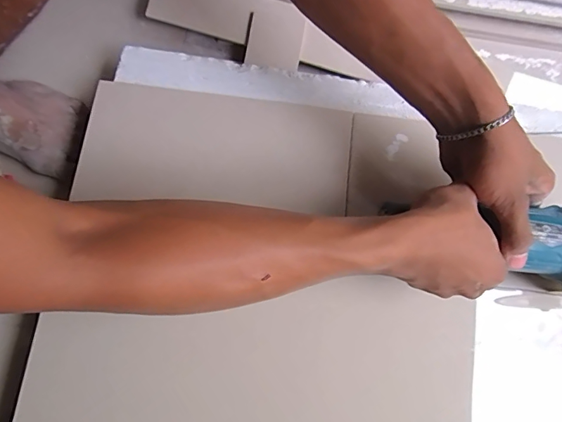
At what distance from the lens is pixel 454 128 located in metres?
0.356

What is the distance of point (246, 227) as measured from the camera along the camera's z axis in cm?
28.3

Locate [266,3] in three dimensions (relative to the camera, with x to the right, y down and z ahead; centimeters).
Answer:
(-2.0, -27.3, 53.7)

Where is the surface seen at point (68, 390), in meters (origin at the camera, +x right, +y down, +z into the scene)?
(-0.293, 0.247, 0.534)

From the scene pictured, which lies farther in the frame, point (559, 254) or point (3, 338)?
point (3, 338)

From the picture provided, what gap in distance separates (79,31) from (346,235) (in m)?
0.525

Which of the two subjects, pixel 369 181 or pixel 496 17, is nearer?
pixel 369 181

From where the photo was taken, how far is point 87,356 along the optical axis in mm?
558

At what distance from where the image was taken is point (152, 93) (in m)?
0.475

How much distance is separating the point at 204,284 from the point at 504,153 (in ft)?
0.864

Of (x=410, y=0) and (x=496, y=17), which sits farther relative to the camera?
(x=496, y=17)

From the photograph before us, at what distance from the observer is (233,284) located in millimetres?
272

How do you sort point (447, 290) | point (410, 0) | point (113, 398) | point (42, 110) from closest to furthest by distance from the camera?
point (410, 0) < point (447, 290) < point (42, 110) < point (113, 398)

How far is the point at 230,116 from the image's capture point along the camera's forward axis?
1.606ft

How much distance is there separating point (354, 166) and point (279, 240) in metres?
0.213

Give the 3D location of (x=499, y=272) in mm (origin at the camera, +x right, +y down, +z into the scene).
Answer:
(184, 53, 349)

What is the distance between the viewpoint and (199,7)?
0.550m

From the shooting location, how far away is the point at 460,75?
0.333m

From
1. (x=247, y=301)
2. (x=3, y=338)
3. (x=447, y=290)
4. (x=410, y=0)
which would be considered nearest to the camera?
(x=247, y=301)

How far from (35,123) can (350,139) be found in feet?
1.265

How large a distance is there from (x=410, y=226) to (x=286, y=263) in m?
0.099

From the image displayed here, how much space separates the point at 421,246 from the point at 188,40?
0.458 metres

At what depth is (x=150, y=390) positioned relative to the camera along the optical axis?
22.14 inches
